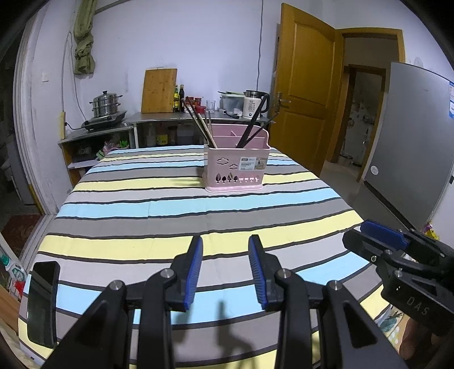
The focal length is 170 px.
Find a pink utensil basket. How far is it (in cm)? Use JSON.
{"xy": [230, 169], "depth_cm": 38.7}
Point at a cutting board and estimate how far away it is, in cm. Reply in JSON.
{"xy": [159, 82], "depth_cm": 126.8}
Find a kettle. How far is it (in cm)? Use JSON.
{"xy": [252, 98], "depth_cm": 118.0}
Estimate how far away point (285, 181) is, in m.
0.474
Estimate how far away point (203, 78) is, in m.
1.377
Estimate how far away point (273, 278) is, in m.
0.073
